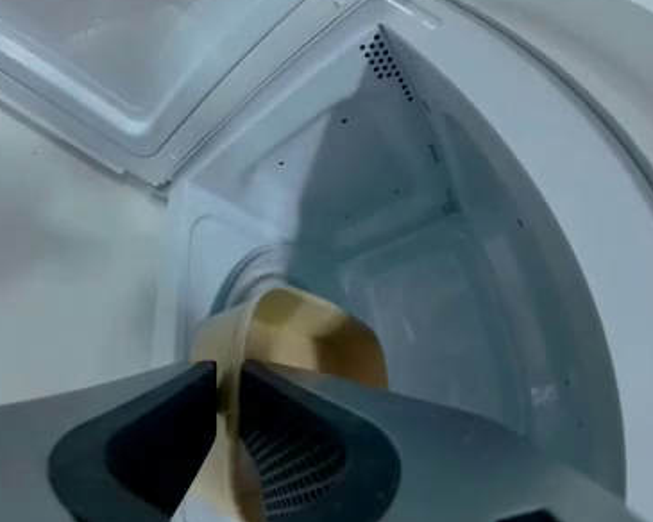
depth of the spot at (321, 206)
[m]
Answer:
0.307 m from the camera.
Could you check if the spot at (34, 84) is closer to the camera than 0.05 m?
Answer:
no
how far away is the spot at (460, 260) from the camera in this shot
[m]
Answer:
0.343 m or so.
